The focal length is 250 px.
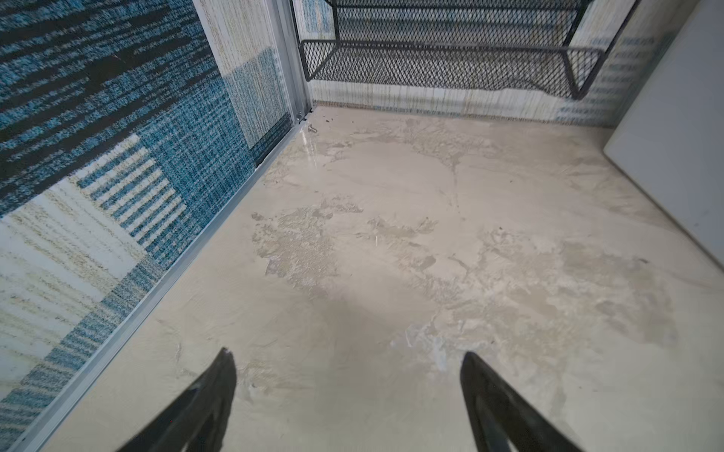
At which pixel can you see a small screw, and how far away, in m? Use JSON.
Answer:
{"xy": [312, 129], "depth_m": 0.425}

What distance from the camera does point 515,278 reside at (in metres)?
0.226

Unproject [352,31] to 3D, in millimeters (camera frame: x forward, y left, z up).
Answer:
(400, -7, 277)

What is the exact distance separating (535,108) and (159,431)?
50.3 cm

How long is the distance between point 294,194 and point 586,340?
30.7cm

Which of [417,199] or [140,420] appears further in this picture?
[417,199]

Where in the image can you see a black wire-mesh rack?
(451, 66)

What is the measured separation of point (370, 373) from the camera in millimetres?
189

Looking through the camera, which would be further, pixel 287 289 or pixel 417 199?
pixel 417 199

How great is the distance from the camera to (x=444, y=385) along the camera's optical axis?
18.0 centimetres

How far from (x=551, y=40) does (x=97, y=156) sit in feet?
1.736

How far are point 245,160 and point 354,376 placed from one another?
1.161 ft

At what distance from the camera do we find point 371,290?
0.761 ft

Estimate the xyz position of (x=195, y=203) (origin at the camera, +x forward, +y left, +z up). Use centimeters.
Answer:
(34.8, 20.9, 2.0)

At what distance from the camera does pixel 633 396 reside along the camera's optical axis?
0.168 m

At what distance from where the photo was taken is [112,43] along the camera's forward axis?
233mm

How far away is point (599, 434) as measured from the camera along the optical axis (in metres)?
0.157

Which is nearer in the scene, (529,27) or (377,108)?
(529,27)

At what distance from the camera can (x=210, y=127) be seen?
0.347 metres
